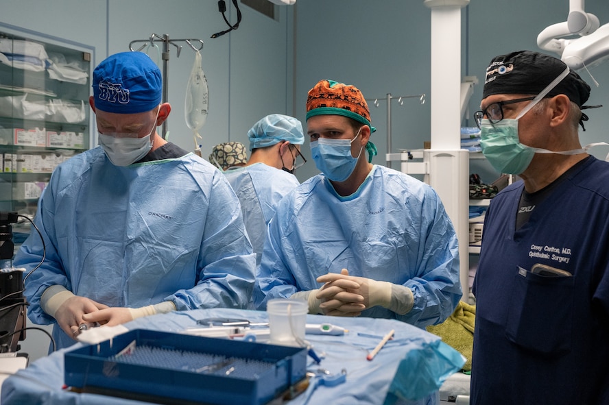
Depth reading at the yellow towel? [cm] Round it. Just the number.
Answer:
350
distance from camera to the blue surgical cap with byu logo seen at (127, 83)? [cm] Round it. Just the number.
Answer:
206
Give me the direct distance from the blue surgical cap with byu logo seen at (127, 83) to the yellow towel seen at (459, 331). [cm] Round it. Just the number.
Answer:
191
How far does the camera sit from the white latex glove seen at (368, 291)? [cm] Round it. Just the number.
Answer:
211
What's the z-distance of the spot at pixel (210, 63) from the camera? [cm] Round it. Just the number.
Answer:
486
I want to know how far the spot at pixel (210, 63) is from the iv bag seen at (196, 99). [cm] Round it. Just the number.
Answer:
158
Please tell me the depth of the iv bag as seen from the camera. [cm] Round it. Just the number.
Answer:
333
Which has more distance from the camera: the spot at pixel (206, 347) or the spot at pixel (175, 226)?
Answer:
spot at pixel (175, 226)
